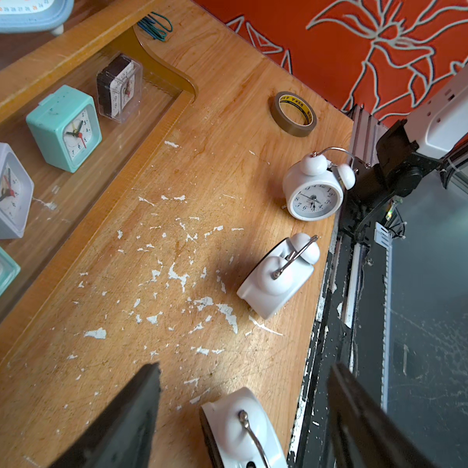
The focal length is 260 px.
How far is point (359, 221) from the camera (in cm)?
45.8
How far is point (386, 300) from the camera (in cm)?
42.5
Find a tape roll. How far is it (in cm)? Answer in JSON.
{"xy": [295, 129], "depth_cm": 50.9}
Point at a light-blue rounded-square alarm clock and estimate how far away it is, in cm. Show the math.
Pixel: (63, 122)
Endpoints: (41, 153), (93, 100)
Apparent size = sqrt((93 - 41)^2 + (153 - 100)^2) = 74 px
Real size ≈ 7.2 cm
Depth = focal length * real size / apparent size = 260 * 7.2 / 74 = 25.3 cm
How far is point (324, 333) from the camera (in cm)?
35.5
